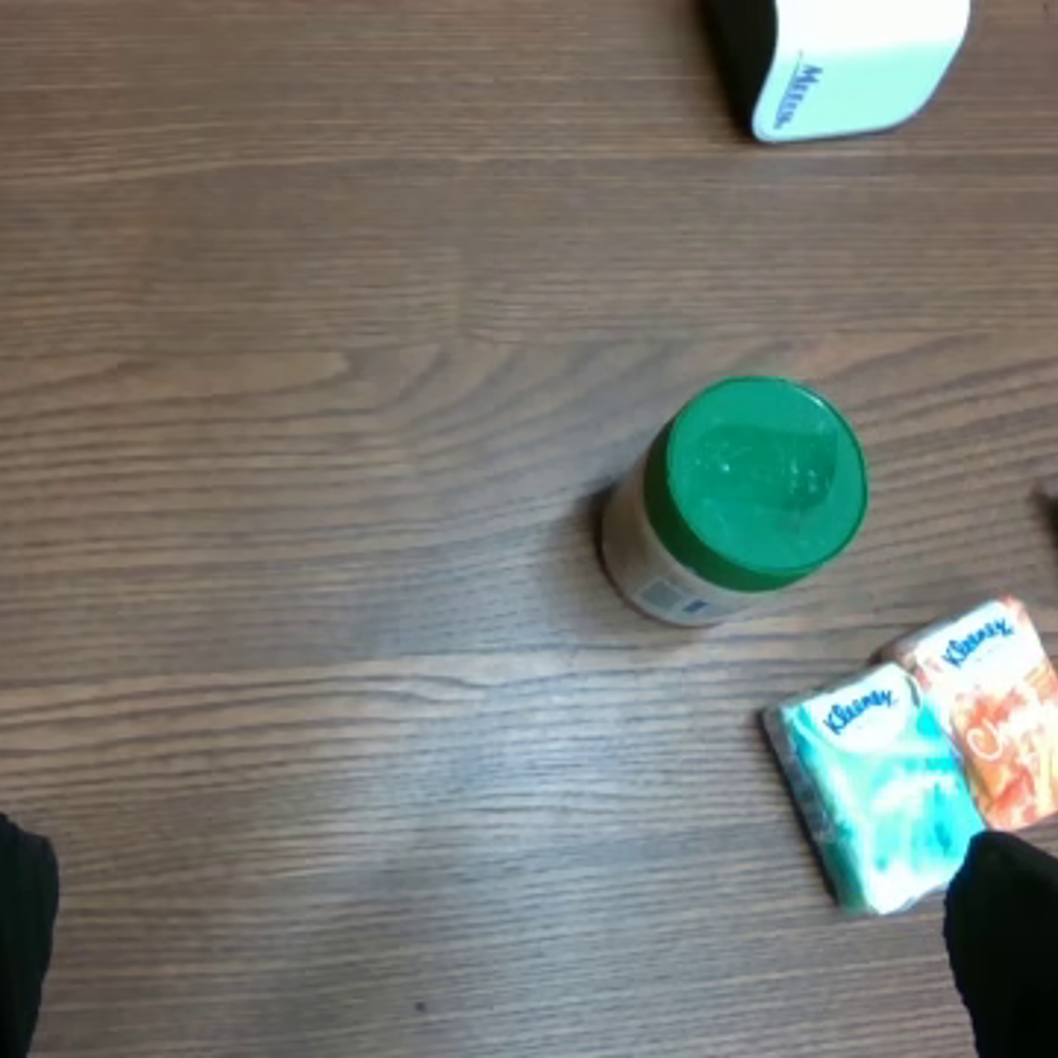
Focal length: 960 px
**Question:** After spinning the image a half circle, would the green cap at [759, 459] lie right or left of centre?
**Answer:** Left.

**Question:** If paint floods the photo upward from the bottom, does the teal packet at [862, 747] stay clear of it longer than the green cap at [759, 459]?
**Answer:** No.

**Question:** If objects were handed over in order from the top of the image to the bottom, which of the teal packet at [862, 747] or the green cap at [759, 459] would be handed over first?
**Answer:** The green cap.

